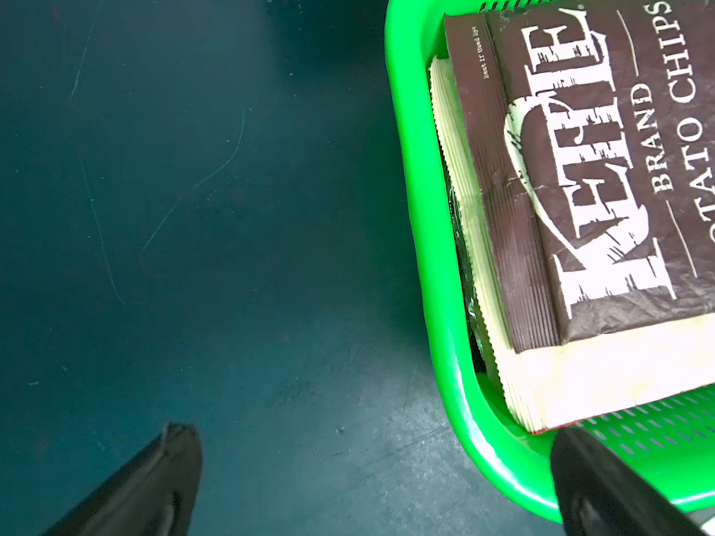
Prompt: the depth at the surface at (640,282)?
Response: It's roughly 0.176 m from the lens.

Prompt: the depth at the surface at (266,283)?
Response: It's roughly 0.247 m from the lens.

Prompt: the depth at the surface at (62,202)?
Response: It's roughly 0.246 m from the lens.

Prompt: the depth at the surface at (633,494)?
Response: It's roughly 0.071 m from the lens.

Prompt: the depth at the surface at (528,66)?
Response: It's roughly 0.186 m from the lens.

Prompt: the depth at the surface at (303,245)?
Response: It's roughly 0.249 m from the lens.

